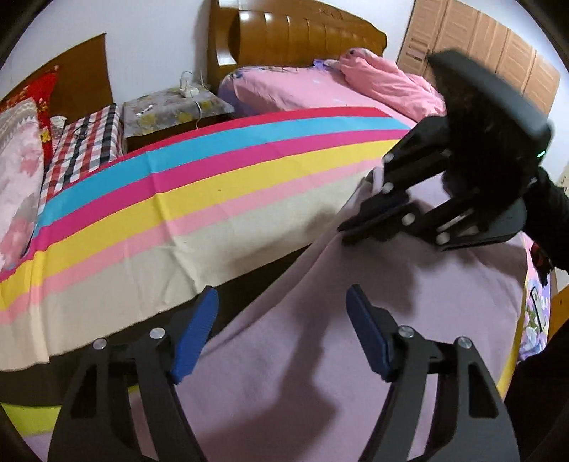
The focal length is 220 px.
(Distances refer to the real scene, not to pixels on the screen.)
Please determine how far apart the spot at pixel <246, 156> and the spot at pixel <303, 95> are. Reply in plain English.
Around 67.7 cm, point to point.
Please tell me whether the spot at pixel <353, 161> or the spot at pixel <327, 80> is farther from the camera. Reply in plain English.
The farther one is the spot at pixel <327, 80>.
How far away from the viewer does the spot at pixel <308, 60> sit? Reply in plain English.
That's 118.5 cm.
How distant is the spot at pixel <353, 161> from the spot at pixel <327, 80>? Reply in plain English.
Just about 106.5 cm.
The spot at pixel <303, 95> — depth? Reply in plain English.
It's 74.8 cm away.
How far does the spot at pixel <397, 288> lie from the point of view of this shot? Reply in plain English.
The camera is 15.4 cm from the spot at pixel <397, 288>.
